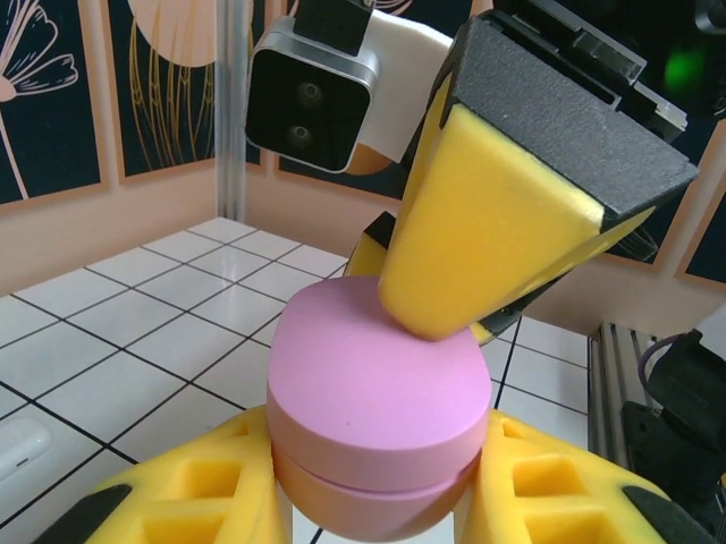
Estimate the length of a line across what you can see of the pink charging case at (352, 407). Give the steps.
Physical span ≈ 3.4 cm
Opposite edges: (267, 402), (486, 416)
Span in pixels = √((486 - 267)² + (416 - 402)²) = 219 px
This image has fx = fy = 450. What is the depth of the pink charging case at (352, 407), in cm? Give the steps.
Distance = focal length × physical span / span in pixels = 450 × 3.4 / 219 = 7.0 cm
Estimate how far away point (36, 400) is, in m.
0.424
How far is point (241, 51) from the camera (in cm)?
79.9
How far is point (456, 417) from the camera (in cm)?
6.6
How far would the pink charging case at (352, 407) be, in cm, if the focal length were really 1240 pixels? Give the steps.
Distance = focal length × physical span / span in pixels = 1240 × 3.4 / 219 = 19.3 cm
